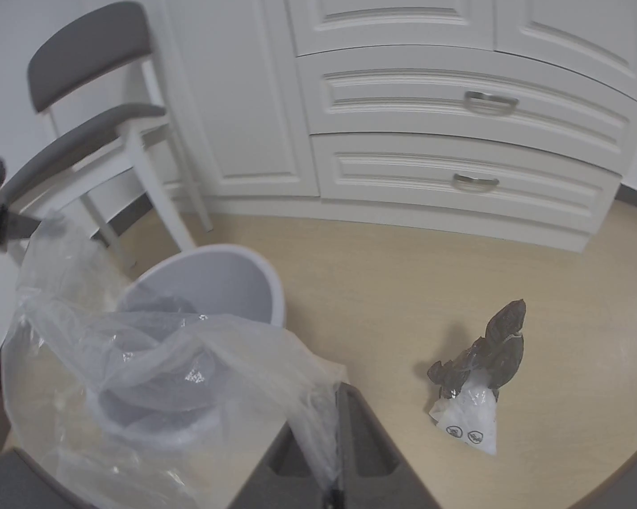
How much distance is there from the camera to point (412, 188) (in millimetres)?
539

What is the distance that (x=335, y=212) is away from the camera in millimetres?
682

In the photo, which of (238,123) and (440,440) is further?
(238,123)

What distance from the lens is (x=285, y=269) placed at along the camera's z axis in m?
0.579

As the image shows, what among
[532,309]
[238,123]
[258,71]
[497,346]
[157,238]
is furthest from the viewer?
[157,238]

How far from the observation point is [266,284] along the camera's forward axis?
0.737ft

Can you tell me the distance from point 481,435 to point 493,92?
1.896 ft

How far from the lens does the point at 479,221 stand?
532 mm

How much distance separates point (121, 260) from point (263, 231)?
0.617 m

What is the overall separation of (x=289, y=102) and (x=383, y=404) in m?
0.644

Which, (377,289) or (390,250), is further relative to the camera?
(390,250)

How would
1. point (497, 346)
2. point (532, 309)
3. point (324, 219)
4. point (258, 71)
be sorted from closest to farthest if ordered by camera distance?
point (497, 346) → point (532, 309) → point (258, 71) → point (324, 219)

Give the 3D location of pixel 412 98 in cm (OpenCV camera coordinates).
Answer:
(18.9, -32.1, 40.2)

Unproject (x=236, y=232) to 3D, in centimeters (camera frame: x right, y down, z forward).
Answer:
(-27.2, -7.6, 74.9)

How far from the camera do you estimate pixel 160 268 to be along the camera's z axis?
0.264 m

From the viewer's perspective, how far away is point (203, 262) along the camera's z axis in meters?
0.279

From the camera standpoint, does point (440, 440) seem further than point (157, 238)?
No

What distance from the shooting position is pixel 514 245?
51.1 cm

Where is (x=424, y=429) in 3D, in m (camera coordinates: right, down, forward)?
(0.156, 0.259, 0.268)

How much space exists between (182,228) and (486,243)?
2.339 feet

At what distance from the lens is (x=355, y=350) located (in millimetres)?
390

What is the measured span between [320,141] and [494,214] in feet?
1.573

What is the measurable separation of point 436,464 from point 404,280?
0.358 metres
